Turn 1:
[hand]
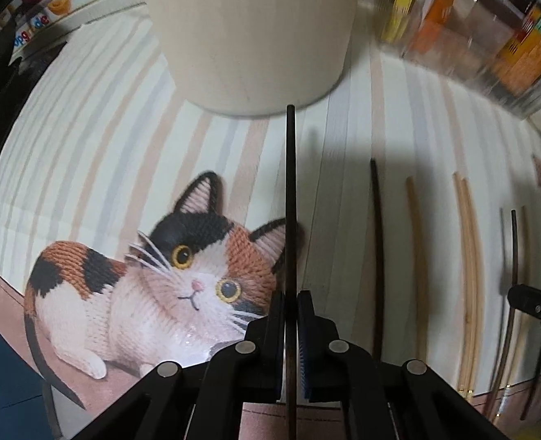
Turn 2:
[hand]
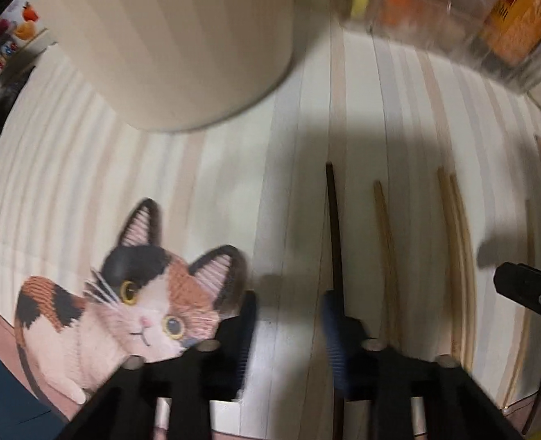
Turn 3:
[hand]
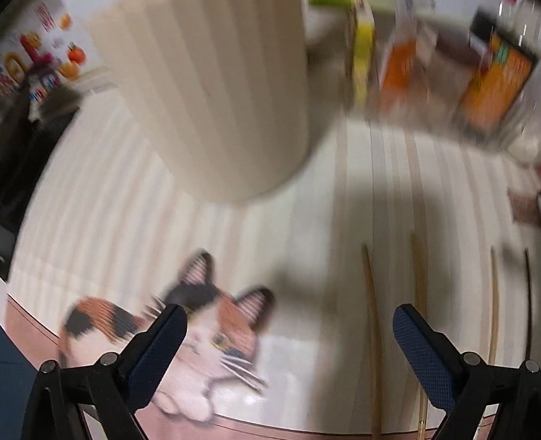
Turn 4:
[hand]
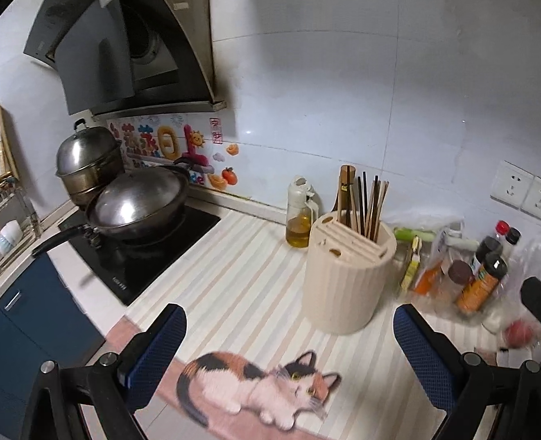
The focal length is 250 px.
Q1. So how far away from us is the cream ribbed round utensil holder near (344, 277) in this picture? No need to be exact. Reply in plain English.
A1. The cream ribbed round utensil holder near (344, 277) sits 36 cm from the camera.

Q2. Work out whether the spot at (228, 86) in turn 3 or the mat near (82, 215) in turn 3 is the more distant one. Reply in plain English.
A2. Out of the spot at (228, 86) in turn 3 and the mat near (82, 215) in turn 3, the one further from the camera is the mat near (82, 215) in turn 3.

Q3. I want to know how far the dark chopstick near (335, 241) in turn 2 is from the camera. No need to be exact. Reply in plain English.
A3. Judging by eye, the dark chopstick near (335, 241) in turn 2 is 14 cm from the camera.

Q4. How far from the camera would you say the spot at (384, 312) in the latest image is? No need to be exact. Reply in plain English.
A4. The z-distance from the camera to the spot at (384, 312) in the latest image is 49 cm.

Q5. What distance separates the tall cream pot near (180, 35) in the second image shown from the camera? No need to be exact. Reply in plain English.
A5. The tall cream pot near (180, 35) in the second image shown lies at roughly 9 cm from the camera.

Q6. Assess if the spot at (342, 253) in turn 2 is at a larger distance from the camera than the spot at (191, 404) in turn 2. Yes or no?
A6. yes

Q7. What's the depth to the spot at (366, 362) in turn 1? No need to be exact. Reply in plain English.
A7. Measured from the camera, the spot at (366, 362) in turn 1 is 6 cm away.

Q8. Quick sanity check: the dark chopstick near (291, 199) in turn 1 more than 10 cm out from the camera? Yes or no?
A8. yes

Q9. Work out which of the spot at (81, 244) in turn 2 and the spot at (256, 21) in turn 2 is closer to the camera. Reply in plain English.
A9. In the comparison between the spot at (81, 244) in turn 2 and the spot at (256, 21) in turn 2, the closer to the camera is the spot at (256, 21) in turn 2.

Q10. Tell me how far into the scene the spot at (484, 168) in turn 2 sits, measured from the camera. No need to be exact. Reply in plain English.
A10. Along the camera's viewing axis, the spot at (484, 168) in turn 2 is 14 cm out.

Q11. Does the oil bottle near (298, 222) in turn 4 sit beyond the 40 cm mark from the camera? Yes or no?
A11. yes

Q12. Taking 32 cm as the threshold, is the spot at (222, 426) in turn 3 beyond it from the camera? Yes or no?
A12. no

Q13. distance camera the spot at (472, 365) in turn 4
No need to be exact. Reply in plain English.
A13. The spot at (472, 365) in turn 4 sits 5 cm from the camera.

